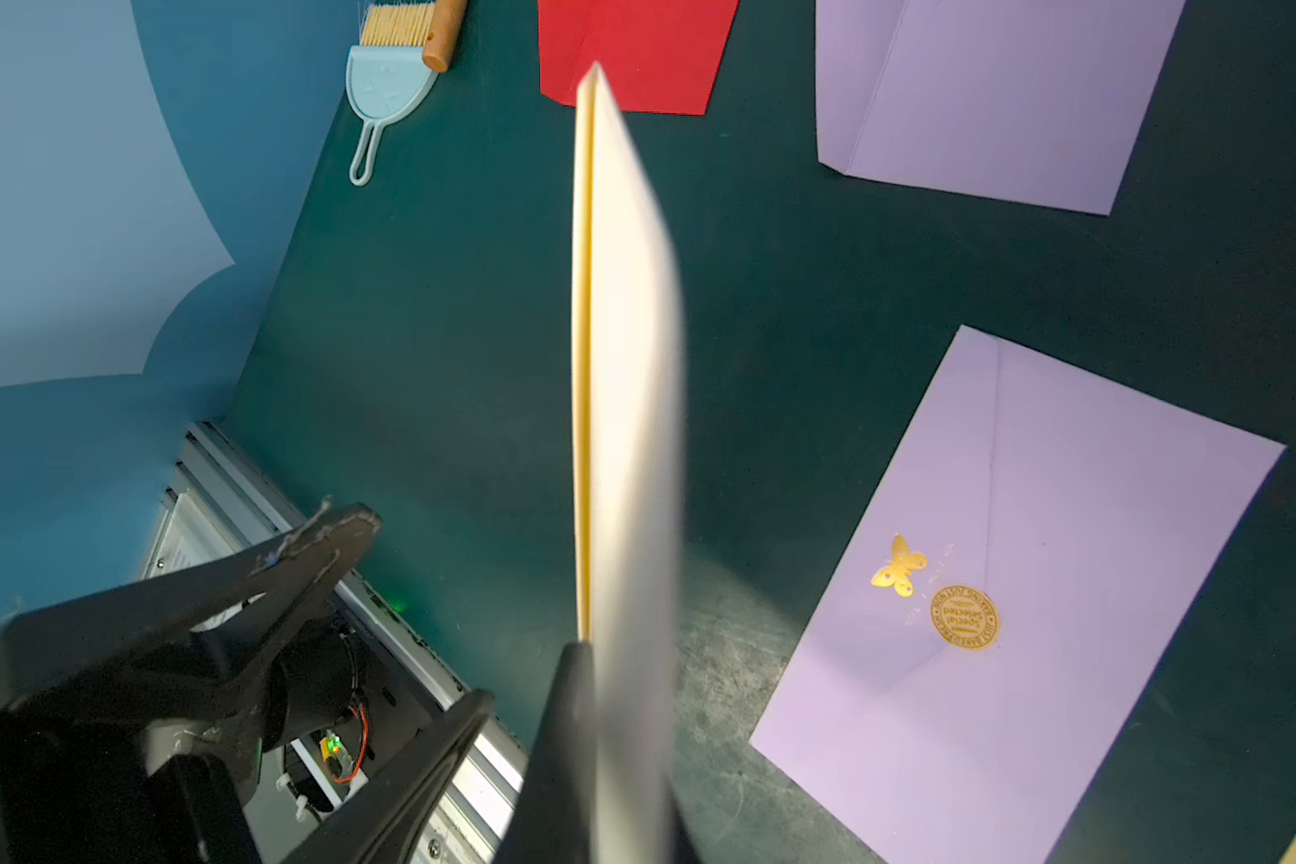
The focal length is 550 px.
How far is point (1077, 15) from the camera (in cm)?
25.9
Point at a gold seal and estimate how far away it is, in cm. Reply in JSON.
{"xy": [966, 616], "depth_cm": 24.8}
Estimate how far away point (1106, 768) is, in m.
0.22
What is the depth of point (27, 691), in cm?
10.6
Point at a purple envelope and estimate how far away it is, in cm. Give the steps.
Pixel: (1064, 493)
Opposite edges: (875, 850), (1122, 386)
Size in the image = √((1122 - 875)² + (850 - 386)²) = 526 px
True size ≈ 22.0 cm
Depth = focal length × true size / size in the image = 550 × 22.0 / 526 = 23.0 cm
